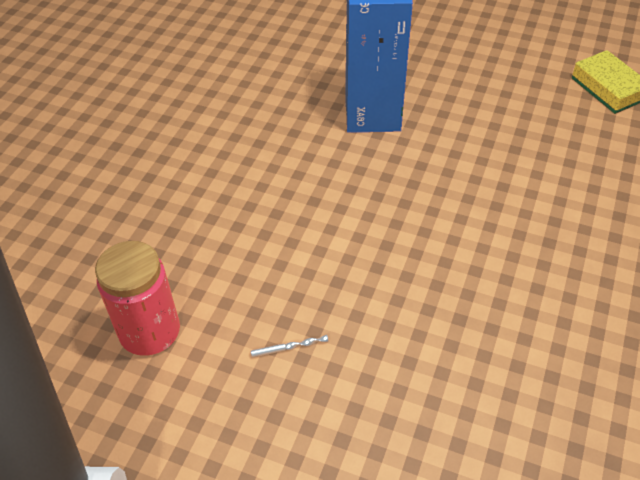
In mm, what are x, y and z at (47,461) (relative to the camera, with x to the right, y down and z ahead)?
(-184, 149, 514)

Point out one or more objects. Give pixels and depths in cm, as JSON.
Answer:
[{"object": "jar", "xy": [137, 297], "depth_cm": 75.5}, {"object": "sponge", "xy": [608, 81], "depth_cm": 107.6}]

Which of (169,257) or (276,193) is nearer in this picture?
(169,257)

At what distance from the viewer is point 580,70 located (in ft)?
3.617

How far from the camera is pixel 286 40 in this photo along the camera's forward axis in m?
1.199

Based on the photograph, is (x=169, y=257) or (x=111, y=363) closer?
(x=111, y=363)

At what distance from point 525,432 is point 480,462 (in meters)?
0.059

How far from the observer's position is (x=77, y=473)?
55.5 cm

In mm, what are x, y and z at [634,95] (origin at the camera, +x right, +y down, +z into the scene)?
(440, -202, 1066)

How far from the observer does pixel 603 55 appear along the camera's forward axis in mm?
1114

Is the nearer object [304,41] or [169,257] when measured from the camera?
[169,257]

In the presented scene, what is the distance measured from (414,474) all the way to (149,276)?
32.5 cm

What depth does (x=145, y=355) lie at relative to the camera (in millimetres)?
830

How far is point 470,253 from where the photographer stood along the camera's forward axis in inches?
36.25

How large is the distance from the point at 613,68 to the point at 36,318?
2.781 ft

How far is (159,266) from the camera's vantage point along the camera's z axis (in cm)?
76.6

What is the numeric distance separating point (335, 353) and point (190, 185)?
318 millimetres

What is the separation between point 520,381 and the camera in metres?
0.809
